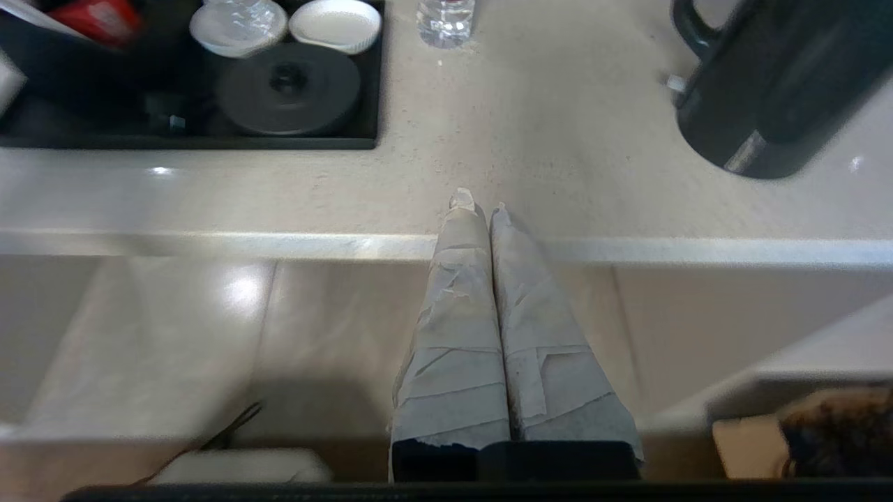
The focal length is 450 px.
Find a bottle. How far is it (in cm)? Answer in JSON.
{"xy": [444, 30], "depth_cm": 49.9}
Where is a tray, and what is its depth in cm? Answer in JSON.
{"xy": [38, 126], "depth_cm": 40.1}
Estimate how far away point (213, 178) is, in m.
0.389
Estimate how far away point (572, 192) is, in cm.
39.5
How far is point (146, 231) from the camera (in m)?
0.361
